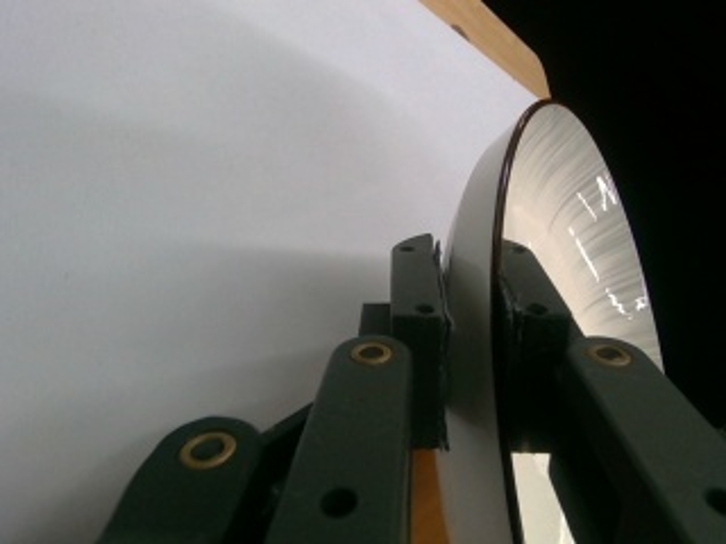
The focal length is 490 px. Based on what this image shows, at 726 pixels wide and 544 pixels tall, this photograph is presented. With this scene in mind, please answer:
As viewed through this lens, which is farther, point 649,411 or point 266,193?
point 266,193

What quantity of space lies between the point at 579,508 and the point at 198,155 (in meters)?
0.148

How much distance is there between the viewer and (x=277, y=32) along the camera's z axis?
211 millimetres

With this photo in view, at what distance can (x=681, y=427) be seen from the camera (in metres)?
0.055

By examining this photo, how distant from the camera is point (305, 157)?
20.5 cm

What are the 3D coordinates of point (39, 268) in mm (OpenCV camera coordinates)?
(-77, -1, 125)

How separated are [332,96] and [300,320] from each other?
110mm

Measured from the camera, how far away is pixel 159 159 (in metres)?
0.156

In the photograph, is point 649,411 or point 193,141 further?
point 193,141

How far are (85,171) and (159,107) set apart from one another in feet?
0.114

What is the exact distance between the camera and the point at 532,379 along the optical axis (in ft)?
0.262

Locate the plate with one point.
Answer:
(591, 243)

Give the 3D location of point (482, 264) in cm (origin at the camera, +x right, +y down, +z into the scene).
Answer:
(2.3, -0.2, 9.3)

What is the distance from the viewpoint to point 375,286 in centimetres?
21.8

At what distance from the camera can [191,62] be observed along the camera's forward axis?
0.174 m

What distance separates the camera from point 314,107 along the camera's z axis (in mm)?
218

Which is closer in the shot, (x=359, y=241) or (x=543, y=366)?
(x=543, y=366)

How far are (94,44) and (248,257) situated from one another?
0.076 m
